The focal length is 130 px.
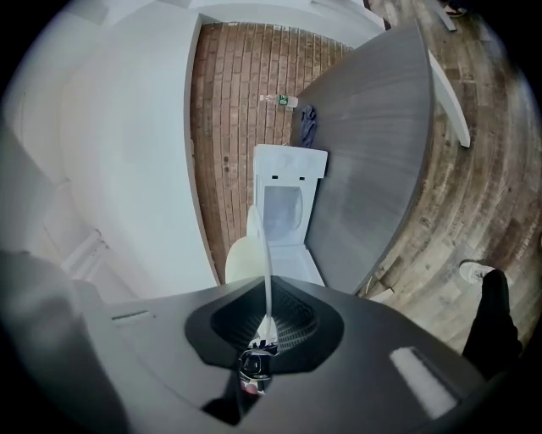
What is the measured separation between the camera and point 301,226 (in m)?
0.574

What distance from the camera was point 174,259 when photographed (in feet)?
3.375

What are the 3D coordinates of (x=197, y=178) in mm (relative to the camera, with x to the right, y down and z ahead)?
(-536, -271, 842)

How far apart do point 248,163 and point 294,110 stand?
0.464 meters

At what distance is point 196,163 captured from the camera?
0.788 m

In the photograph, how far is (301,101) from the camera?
1.850ft

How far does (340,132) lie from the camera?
338mm

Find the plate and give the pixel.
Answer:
(259,247)

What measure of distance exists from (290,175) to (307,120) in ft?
1.011

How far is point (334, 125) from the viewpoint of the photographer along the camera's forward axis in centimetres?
35.5

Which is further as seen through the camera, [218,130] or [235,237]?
[235,237]

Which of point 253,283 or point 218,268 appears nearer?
point 253,283

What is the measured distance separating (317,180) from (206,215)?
0.904 meters

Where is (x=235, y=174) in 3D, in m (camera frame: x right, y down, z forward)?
(-0.252, -0.295, 0.873)

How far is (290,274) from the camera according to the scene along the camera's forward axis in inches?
19.04

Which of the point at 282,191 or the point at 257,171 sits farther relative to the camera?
the point at 282,191

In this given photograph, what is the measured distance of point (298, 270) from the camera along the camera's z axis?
0.496 meters

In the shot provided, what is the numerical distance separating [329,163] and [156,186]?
1025 millimetres
